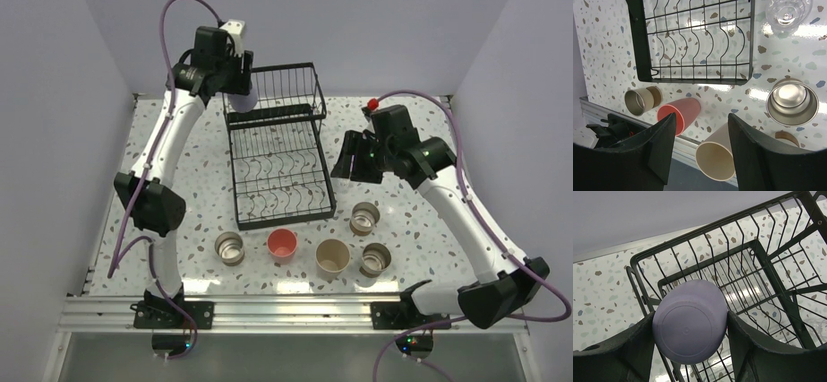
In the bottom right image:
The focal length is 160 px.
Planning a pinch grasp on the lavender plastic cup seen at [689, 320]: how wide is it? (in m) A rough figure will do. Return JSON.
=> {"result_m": 0.06}
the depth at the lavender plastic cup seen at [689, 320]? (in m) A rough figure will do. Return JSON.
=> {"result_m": 0.11}
